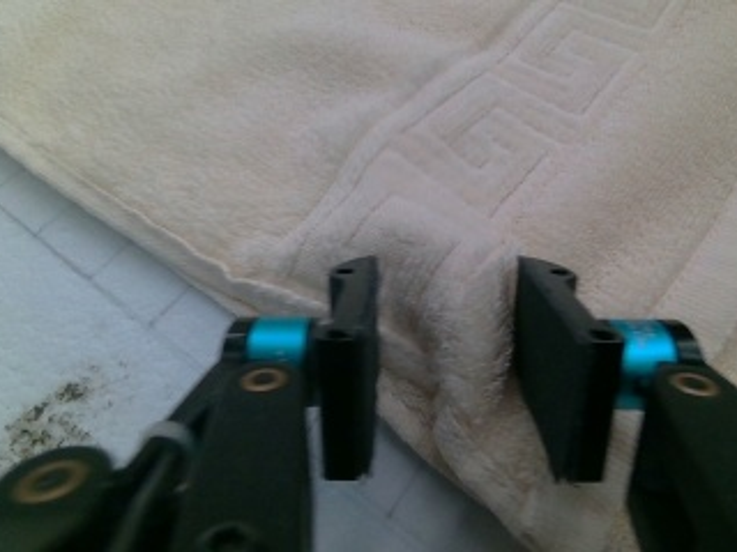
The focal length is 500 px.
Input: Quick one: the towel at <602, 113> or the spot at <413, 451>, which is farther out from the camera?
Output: The more distant is the towel at <602, 113>.
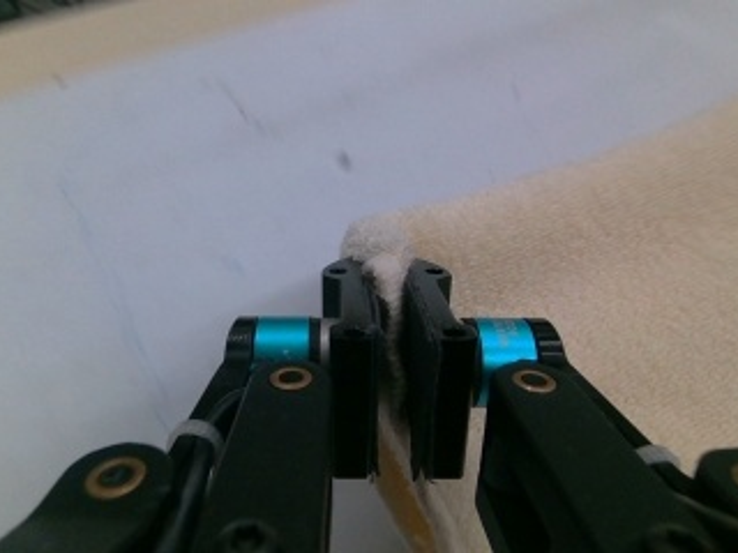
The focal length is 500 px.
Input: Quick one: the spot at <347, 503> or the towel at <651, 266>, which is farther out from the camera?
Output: The more distant is the towel at <651, 266>.
